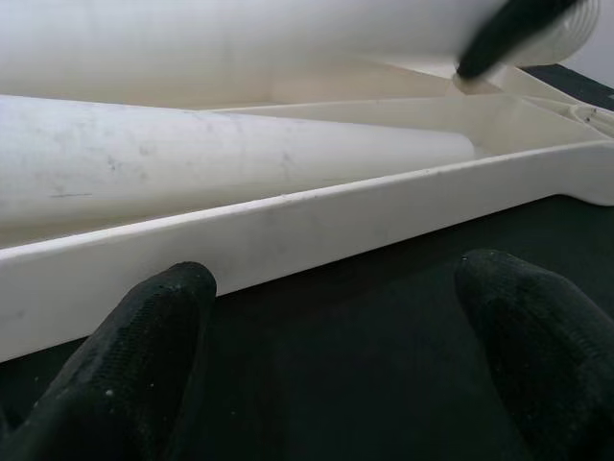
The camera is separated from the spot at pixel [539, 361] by 6.8 centimetres.
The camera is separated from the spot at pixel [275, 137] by 14.5 centimetres.
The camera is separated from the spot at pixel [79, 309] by 9.5 centimetres.
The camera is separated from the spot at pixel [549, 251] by 18.7 centimetres.
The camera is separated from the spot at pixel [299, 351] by 12.6 centimetres.
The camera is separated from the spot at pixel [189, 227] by 9.6 centimetres.
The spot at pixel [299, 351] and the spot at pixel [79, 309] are 6.4 centimetres apart.
